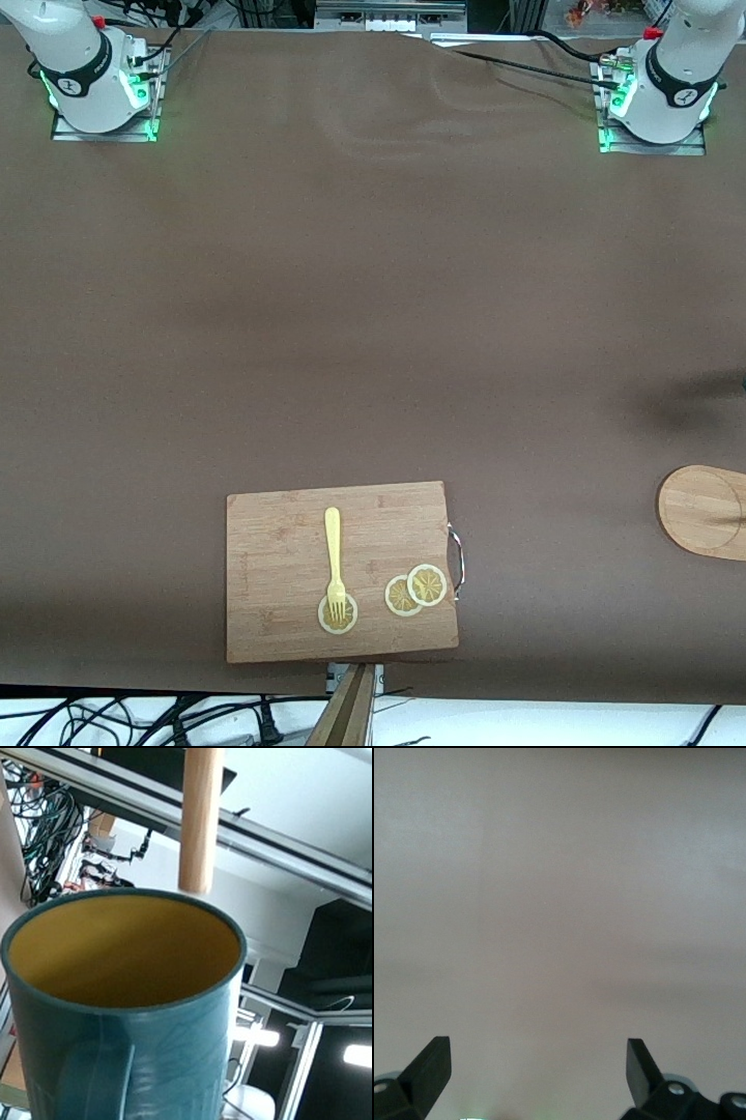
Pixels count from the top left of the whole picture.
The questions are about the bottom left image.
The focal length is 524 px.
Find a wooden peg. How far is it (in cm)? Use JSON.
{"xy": [205, 764], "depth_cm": 15.2}
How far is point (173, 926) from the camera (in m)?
0.210
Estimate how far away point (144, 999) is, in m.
0.230
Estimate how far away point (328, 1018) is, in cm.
193.1
